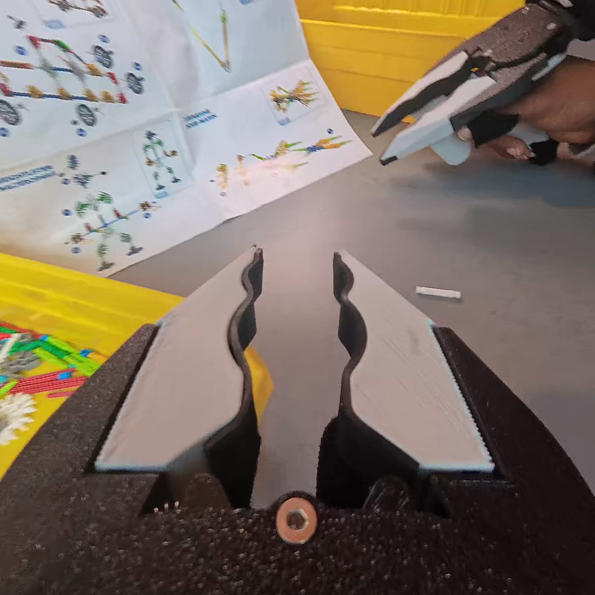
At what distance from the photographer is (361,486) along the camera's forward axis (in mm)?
215

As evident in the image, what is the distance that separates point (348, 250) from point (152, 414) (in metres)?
0.280

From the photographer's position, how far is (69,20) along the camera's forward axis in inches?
11.88

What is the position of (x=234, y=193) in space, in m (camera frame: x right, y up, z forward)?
(-0.069, 0.115, 0.396)

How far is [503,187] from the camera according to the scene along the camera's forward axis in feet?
1.163

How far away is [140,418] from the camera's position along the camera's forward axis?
0.072 meters

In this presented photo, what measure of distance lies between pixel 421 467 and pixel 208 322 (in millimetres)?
61

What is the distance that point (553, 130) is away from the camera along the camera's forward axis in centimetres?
30.6

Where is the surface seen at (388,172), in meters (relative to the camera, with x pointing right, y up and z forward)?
(0.101, 0.138, 0.392)

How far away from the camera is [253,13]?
0.391 meters

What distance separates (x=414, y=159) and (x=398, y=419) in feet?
1.285

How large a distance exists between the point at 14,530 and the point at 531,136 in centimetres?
42.2

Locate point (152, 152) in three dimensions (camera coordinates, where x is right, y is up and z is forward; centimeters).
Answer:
(-15.2, 15.3, 37.9)

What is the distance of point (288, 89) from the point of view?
0.422 m

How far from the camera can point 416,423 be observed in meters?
0.071

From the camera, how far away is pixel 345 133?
426 mm
